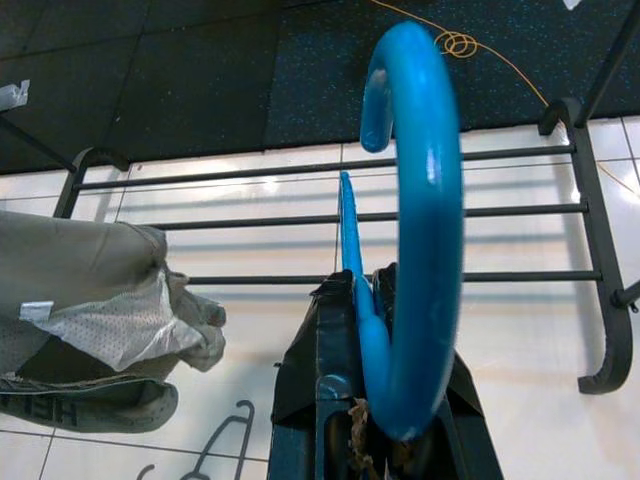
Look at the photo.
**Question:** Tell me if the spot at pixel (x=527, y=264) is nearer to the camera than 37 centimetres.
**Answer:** No.

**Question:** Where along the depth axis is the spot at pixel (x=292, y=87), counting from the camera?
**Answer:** 96.0 centimetres.

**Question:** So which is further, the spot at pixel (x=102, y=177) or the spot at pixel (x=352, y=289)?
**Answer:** The spot at pixel (x=102, y=177).

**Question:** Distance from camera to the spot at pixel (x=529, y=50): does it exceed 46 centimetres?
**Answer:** Yes.

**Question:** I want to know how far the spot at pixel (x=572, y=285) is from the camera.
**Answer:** 66.3 centimetres.

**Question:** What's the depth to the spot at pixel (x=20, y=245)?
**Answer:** 25.8 centimetres.

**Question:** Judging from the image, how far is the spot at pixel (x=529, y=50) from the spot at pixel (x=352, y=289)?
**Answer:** 95.5 centimetres.

